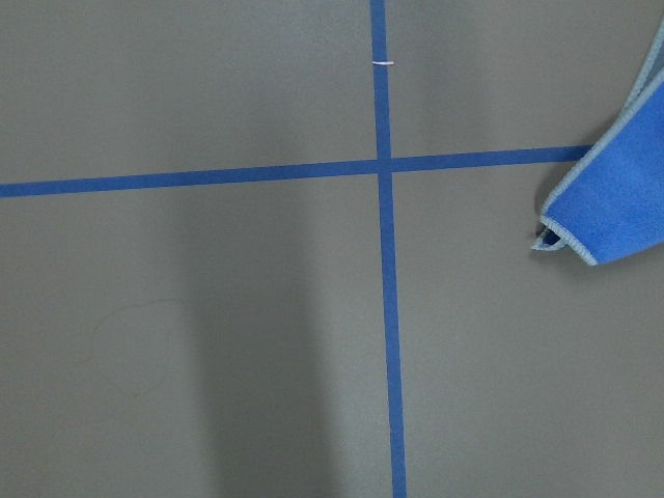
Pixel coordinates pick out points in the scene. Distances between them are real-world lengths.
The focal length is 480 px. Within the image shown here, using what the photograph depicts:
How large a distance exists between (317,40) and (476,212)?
0.544 feet

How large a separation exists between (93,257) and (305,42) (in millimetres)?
224

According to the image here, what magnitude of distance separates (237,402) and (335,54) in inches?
10.43

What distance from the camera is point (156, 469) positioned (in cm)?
36.9

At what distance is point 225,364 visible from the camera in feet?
1.181

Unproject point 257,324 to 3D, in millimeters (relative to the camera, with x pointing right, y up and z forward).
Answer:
(-56, -57, 356)

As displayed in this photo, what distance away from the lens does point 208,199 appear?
35.3 centimetres

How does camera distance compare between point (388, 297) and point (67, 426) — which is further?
point (67, 426)

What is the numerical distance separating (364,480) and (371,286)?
14.6 cm

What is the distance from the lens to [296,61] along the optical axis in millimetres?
343

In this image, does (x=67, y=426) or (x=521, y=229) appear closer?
(x=521, y=229)

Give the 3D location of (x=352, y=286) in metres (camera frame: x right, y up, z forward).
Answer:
(0.014, -0.029, 0.349)

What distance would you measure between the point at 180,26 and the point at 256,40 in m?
0.058

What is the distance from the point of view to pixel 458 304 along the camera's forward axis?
345 millimetres

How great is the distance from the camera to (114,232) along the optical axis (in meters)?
0.360

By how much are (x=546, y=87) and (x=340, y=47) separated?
5.74 inches

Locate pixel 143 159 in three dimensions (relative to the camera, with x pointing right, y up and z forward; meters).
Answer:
(-0.140, 0.065, 0.355)

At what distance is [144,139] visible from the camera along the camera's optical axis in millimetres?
355

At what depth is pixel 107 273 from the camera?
0.363 meters

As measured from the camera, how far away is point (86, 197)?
0.360 m
